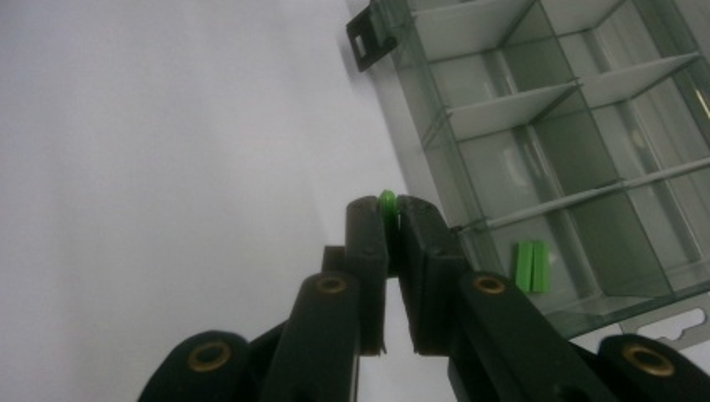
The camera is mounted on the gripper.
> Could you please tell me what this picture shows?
A dark two-fingered gripper pinches a small green item over a white surface, next to a clear divided box with green pieces in one of its compartments.
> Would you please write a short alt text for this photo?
A dark gripper holds a small green object beside a clear compartment box on a white surface.
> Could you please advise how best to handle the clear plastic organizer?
Keep it level and steady
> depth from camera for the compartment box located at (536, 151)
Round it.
I'd estimate 19 centimetres.
